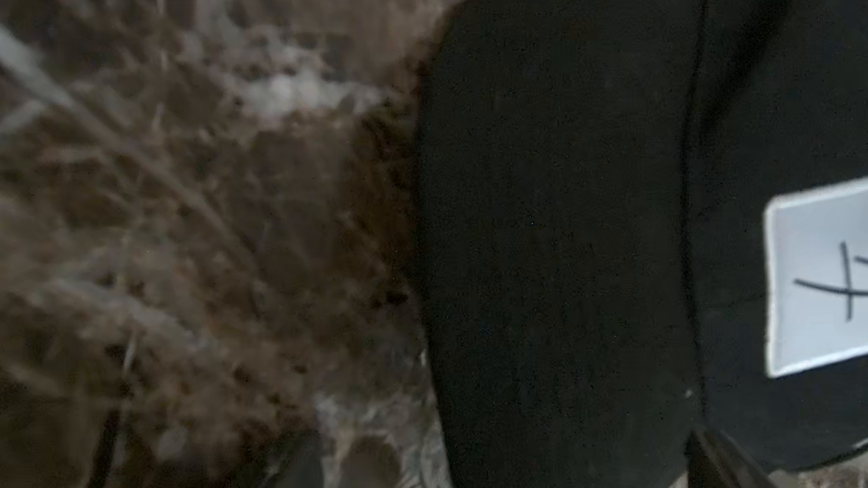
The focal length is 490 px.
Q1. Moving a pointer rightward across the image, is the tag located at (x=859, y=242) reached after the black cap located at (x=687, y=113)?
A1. yes

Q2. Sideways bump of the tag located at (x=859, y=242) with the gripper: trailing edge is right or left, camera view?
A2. left

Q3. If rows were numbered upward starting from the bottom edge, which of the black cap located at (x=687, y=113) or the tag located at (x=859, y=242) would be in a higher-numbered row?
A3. the black cap

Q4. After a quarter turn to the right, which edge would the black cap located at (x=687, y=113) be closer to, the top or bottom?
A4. bottom

